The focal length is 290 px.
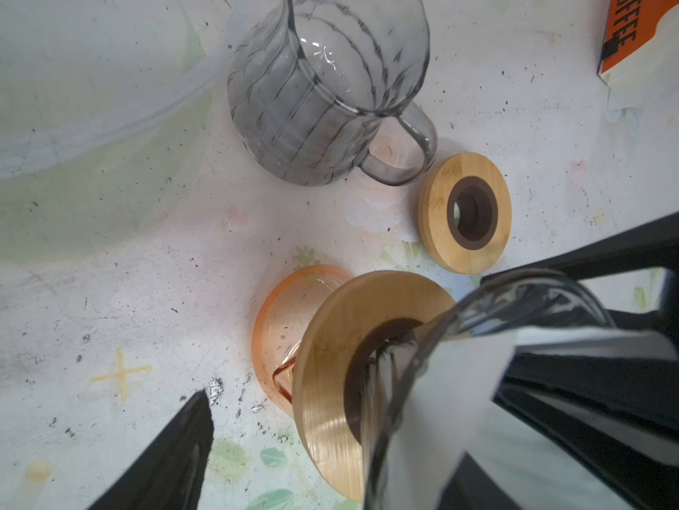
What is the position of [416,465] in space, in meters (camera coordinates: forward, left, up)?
(0.069, -0.017, -0.044)

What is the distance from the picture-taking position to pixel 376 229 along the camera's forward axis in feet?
0.830

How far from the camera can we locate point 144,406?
175mm

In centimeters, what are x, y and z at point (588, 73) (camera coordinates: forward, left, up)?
(38.8, -30.4, 21.0)

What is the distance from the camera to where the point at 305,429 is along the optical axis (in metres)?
0.119

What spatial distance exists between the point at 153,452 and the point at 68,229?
15.9 cm

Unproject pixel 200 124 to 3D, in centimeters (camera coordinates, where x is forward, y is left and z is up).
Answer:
(18.5, 9.6, 8.4)

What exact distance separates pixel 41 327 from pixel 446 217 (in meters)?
0.290

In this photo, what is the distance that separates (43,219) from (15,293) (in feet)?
0.138

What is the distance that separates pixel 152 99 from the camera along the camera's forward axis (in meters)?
0.171

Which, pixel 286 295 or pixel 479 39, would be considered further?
pixel 479 39

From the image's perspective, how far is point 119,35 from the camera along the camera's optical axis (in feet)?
0.529

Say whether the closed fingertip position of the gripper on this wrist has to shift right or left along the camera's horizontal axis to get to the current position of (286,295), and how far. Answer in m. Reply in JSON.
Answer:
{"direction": "left", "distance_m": 0.027}

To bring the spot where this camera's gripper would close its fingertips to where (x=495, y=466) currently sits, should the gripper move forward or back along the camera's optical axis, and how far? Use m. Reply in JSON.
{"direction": "forward", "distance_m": 0.053}

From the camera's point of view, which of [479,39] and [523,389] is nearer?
[523,389]

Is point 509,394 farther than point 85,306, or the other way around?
point 85,306

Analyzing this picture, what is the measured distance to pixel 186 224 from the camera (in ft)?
0.600

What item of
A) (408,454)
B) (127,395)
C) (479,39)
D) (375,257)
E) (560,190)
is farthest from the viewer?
(560,190)

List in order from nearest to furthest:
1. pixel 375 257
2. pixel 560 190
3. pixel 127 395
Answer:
pixel 127 395 < pixel 375 257 < pixel 560 190

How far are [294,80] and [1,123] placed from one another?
169 mm

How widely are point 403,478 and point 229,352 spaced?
6.40 inches

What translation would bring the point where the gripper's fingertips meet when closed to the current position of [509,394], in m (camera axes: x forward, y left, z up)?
(0.024, -0.075, -0.001)

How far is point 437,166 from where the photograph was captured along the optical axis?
0.837 feet

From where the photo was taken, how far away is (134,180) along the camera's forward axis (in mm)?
168

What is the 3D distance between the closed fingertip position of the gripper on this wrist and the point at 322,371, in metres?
0.028

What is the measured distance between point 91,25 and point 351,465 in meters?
0.269

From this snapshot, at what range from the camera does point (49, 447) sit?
0.504 feet
